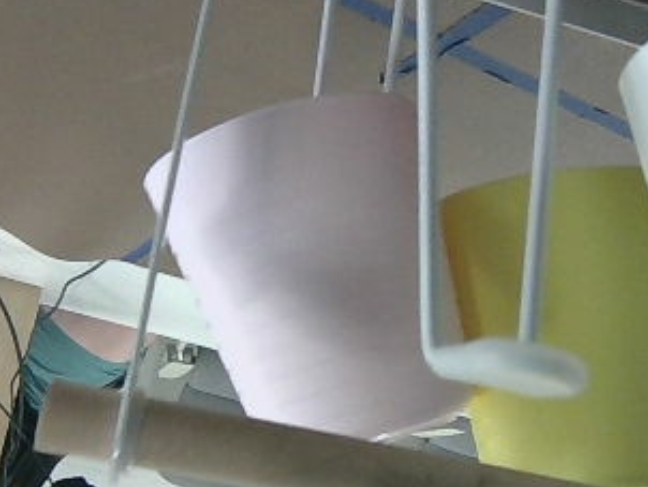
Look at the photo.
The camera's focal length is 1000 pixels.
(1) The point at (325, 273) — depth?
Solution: about 23.6 cm
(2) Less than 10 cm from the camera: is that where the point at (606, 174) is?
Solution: no
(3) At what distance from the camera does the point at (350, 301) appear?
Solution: about 23.6 cm
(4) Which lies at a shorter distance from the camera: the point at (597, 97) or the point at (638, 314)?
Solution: the point at (638, 314)
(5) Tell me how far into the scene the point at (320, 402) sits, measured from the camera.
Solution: about 23.8 cm
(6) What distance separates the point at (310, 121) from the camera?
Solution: about 23.9 cm
